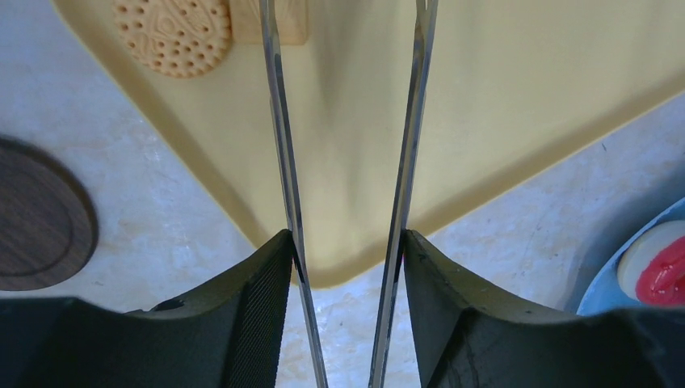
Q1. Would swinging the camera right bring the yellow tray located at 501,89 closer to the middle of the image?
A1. Yes.

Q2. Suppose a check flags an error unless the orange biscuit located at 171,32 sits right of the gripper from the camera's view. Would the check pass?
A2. No.

